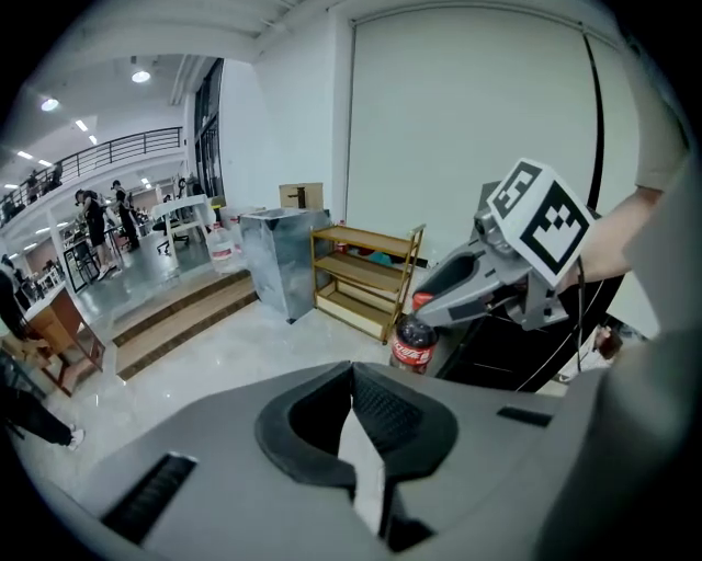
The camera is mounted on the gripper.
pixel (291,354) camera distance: 104.6 cm
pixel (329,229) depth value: 120.2 cm
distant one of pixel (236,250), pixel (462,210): pixel (236,250)
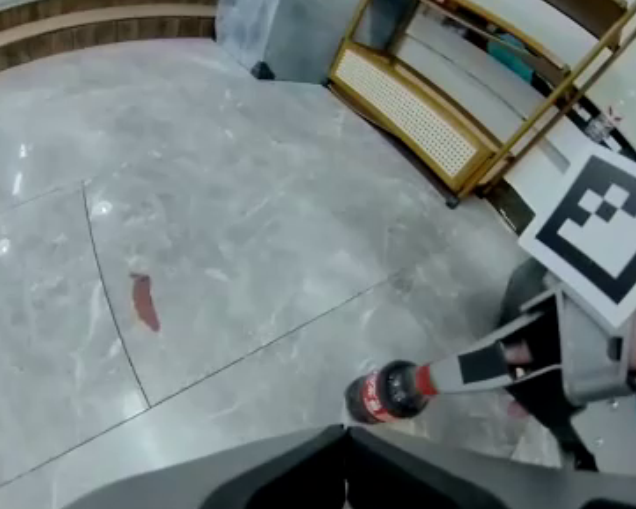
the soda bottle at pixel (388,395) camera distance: 22.1 cm
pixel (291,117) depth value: 73.1 cm
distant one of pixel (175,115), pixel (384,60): pixel (384,60)
